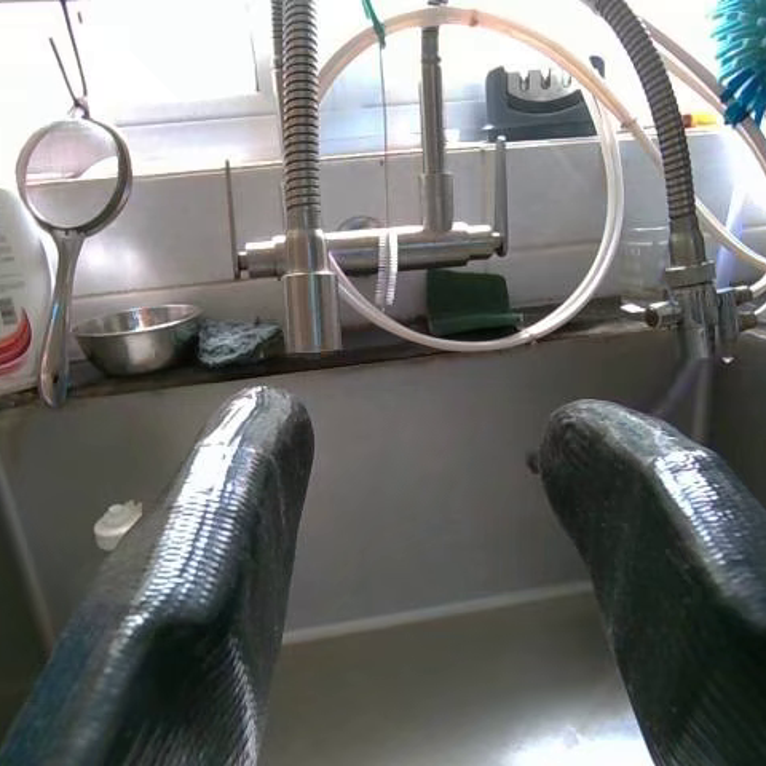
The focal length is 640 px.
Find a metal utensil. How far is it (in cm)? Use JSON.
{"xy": [134, 342], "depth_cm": 41.9}
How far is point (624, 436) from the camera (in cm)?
8.3
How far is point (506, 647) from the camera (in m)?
0.49
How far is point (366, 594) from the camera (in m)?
0.51
